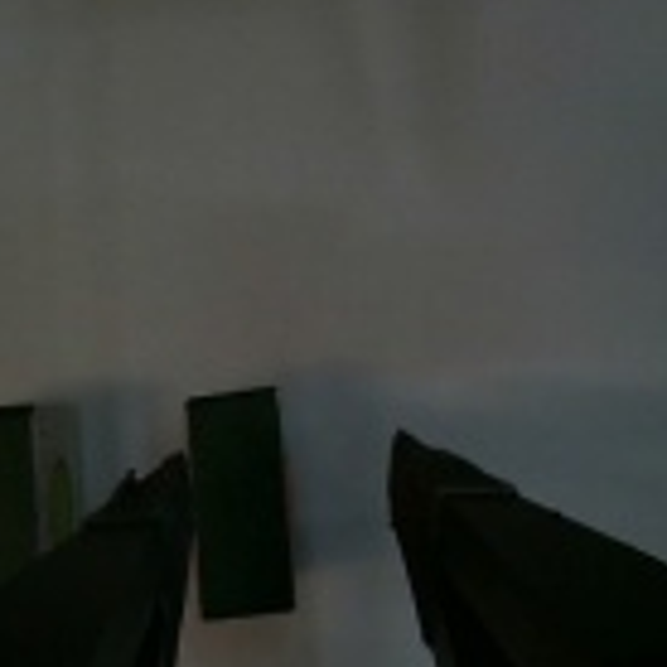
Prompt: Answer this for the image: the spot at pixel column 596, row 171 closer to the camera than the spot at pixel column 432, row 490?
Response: no

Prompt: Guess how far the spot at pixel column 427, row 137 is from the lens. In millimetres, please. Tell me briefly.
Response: The depth is 205 mm.

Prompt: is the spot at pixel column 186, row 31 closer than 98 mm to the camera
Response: no

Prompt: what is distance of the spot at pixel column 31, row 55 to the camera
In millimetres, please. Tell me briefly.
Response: Roughly 200 mm from the viewpoint.

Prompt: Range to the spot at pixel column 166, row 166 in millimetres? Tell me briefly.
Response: Around 200 mm.

